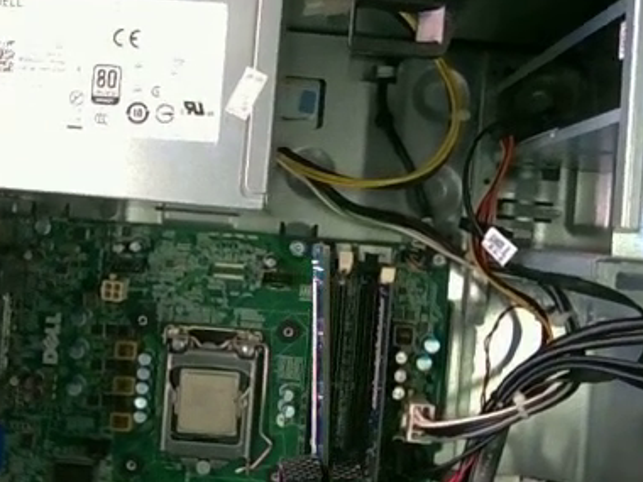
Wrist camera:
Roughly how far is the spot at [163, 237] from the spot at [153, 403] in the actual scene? 85 mm.
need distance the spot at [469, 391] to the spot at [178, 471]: 155 mm.
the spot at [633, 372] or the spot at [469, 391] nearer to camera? The spot at [633, 372].
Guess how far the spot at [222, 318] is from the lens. 343 mm.
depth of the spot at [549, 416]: 367 mm.
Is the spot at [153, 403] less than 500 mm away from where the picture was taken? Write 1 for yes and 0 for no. 1
